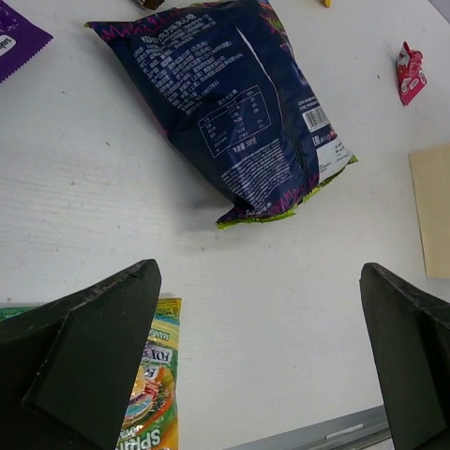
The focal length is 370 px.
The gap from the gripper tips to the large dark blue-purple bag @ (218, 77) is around 19.5 cm.
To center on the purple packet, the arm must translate left.
